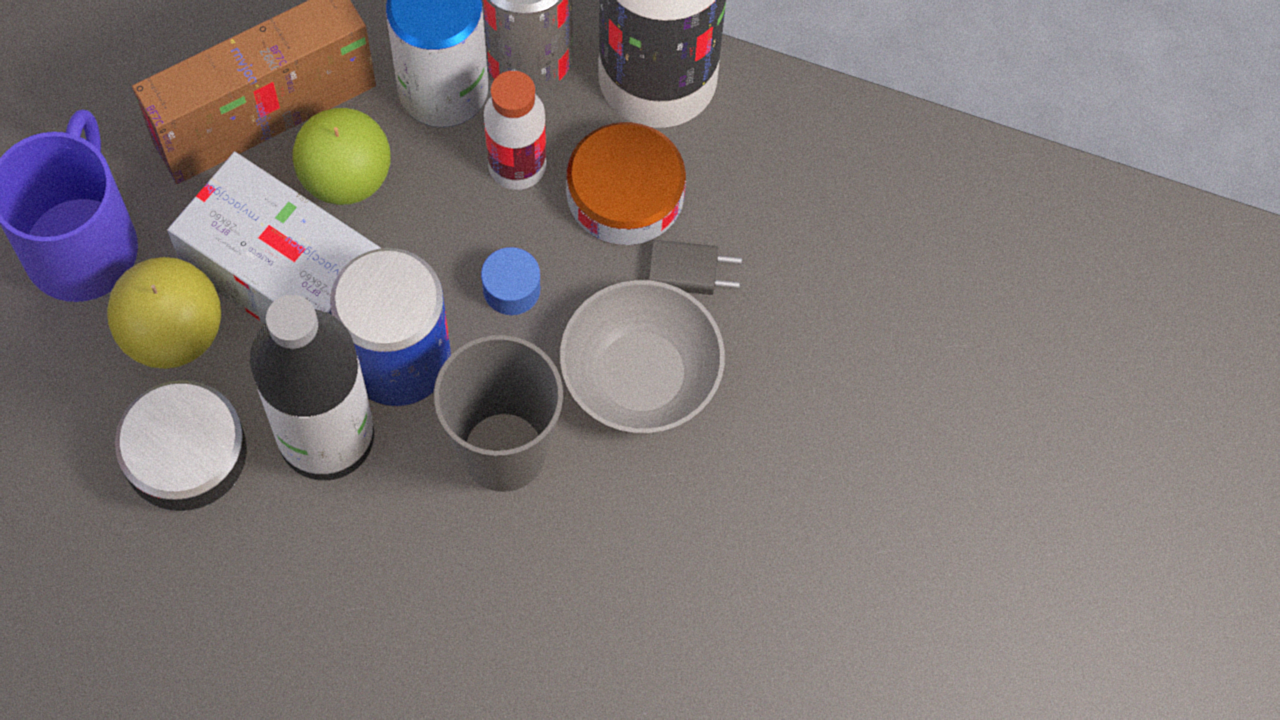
Could you estimate how far the bottle @ (312, 390) is from the camera?
1.44 m.
What depth would a depth sensor at the camera report for the box @ (256, 85)?
1.61 m.
How far is the spot at (133, 291) from where the picture was taken?
1.56 m.
Is the can @ (625, 183) more distant from the camera than 2.1 m? True or false?
False.
